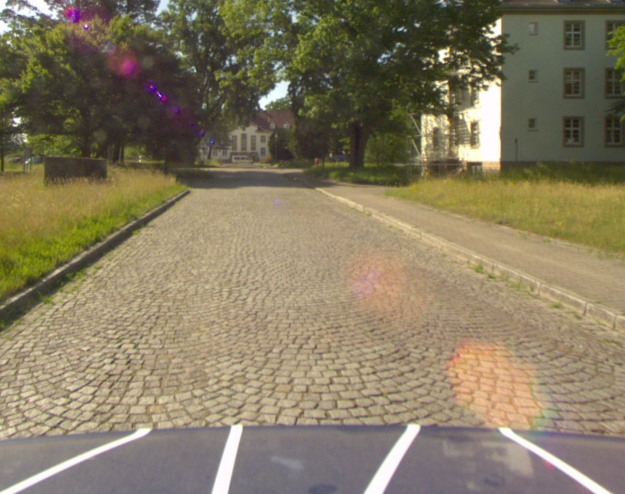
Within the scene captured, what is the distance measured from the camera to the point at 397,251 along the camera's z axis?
1014cm

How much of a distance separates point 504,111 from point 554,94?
3693 millimetres

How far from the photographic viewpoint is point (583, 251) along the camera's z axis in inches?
359

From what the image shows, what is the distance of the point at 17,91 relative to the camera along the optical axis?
29424mm

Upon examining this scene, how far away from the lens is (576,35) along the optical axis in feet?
127

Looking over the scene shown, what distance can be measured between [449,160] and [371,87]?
23753 mm

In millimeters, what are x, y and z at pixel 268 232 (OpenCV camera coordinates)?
(-1047, -343, 11325)

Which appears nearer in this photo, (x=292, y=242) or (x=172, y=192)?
(x=292, y=242)

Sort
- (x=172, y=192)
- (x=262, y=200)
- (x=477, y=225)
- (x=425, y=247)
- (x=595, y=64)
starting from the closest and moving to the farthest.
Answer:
(x=425, y=247), (x=477, y=225), (x=262, y=200), (x=172, y=192), (x=595, y=64)

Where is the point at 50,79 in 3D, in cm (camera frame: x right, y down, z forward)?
(-1583, -995, 2836)

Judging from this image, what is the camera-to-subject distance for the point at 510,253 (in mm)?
9515

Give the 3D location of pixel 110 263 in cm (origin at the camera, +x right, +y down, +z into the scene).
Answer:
(-343, 27, 850)

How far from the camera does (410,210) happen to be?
612 inches

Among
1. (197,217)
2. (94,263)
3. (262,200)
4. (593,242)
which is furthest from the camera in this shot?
(262,200)

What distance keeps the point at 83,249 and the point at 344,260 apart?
4.36m

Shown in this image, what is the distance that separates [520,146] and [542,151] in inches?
63.9

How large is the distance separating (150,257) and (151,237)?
2.26 meters

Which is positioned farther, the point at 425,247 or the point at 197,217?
the point at 197,217

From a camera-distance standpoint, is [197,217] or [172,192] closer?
[197,217]

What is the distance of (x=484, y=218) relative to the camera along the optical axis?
12708mm

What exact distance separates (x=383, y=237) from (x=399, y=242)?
0.62 m

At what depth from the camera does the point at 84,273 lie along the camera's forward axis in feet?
25.1

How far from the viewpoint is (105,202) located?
40.0 feet
